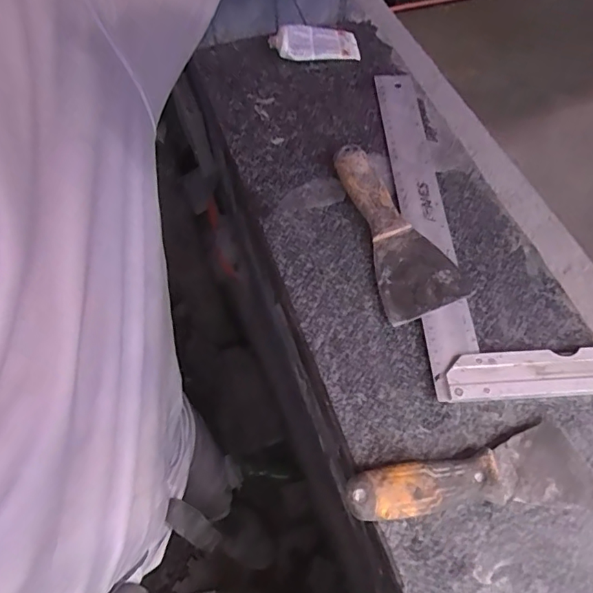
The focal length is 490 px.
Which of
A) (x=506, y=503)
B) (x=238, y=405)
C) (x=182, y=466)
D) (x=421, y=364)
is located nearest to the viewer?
(x=506, y=503)

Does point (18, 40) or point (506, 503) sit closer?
point (18, 40)

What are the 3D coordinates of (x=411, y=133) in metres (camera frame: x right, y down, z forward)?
(0.116, -0.164, 0.493)

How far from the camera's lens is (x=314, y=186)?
1.515 ft

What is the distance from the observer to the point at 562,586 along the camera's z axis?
1.020 feet

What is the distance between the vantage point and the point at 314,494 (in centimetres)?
139.4

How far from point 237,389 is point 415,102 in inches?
44.74

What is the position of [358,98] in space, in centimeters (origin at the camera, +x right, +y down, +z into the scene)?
(6.5, -21.0, 51.7)

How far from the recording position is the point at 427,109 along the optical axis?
50.9 cm

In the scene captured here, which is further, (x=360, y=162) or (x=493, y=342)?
(x=360, y=162)

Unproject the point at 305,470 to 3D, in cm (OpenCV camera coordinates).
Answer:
(2.5, 50.4, 141.5)

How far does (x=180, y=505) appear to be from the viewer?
528 millimetres

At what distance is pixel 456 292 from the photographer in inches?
15.59

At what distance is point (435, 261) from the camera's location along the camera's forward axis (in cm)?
40.9

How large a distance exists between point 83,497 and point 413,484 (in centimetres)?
21.9

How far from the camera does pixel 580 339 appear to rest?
1.269 ft

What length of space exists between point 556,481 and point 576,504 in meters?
0.02

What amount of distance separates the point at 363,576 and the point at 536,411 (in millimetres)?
1085

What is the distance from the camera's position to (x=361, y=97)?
1.697ft

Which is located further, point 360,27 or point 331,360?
point 360,27

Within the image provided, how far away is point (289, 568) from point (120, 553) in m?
1.06

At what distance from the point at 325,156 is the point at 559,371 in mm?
281

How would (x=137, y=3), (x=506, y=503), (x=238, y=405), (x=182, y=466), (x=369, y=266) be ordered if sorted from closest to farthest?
(x=137, y=3) < (x=506, y=503) < (x=369, y=266) < (x=182, y=466) < (x=238, y=405)
